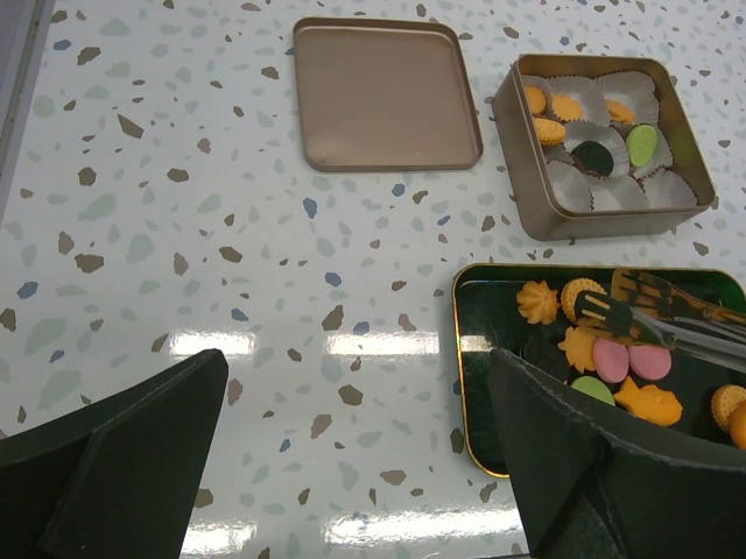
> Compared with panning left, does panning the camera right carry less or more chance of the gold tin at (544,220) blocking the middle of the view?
more
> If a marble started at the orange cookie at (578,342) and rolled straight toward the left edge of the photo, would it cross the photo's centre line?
yes
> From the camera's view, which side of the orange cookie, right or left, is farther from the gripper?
right
